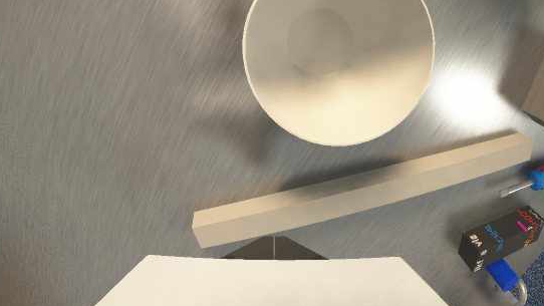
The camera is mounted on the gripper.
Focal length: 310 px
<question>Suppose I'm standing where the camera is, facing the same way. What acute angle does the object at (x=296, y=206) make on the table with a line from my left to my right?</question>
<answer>11 deg</answer>
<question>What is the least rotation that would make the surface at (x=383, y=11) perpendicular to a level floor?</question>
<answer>34 deg</answer>
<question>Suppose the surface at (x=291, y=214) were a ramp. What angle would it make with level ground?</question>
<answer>0 deg</answer>
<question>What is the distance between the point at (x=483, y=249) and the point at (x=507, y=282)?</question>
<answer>6.6 centimetres</answer>
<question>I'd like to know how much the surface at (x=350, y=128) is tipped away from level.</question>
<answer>81 deg</answer>
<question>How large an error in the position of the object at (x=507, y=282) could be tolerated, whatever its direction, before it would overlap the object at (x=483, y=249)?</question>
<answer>1.8 centimetres</answer>
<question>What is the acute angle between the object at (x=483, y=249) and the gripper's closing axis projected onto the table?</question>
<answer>12 deg</answer>
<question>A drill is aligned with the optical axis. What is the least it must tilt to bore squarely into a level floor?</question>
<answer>26 deg</answer>
